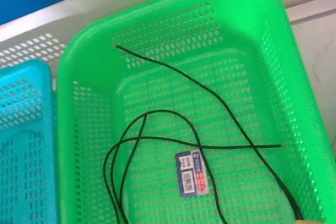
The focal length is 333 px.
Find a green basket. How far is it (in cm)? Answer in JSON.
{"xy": [296, 110], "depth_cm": 29.5}
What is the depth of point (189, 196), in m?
0.39
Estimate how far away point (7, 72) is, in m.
0.43
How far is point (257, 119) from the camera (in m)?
0.39
